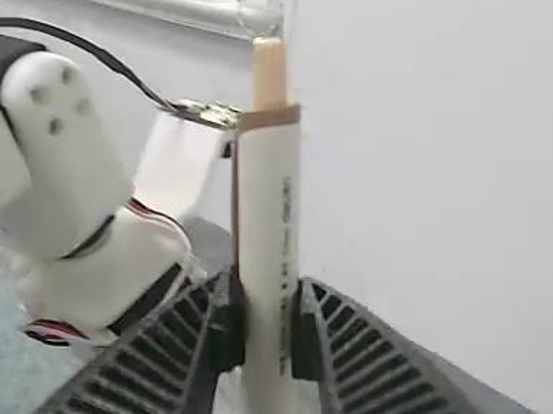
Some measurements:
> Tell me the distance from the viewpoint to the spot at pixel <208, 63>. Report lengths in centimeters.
71.3
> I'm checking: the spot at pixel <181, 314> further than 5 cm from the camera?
Yes.
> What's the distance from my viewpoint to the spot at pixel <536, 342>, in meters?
0.497
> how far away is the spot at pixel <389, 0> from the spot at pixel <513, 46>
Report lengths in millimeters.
118
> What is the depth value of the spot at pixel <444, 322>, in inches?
21.9
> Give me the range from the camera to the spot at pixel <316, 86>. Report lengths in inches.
23.9
